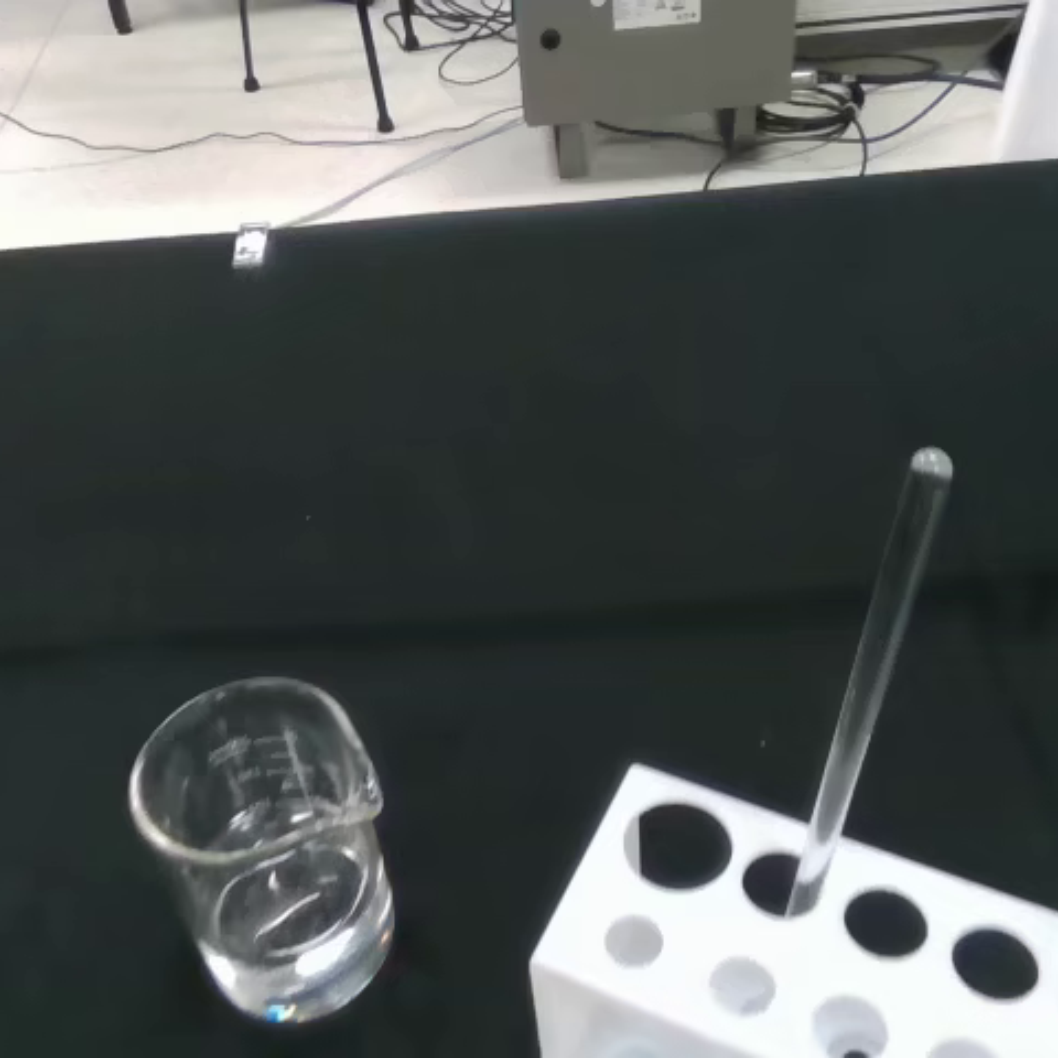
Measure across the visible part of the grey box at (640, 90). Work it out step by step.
Real size ≈ 44.5 cm
Opposite edges: (521, 90), (790, 90)
Size in pixels = 790 - 521 = 269 px
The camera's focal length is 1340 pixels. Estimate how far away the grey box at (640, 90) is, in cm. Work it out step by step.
Distance = focal length × real size / size in pixels = 1340 × 44.5 / 269 = 221.7 cm
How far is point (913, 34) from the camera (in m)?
2.524
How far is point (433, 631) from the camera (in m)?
0.569
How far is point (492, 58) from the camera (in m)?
2.662
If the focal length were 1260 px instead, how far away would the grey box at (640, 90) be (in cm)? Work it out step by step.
Distance = focal length × real size / size in pixels = 1260 × 44.5 / 269 = 208.4 cm
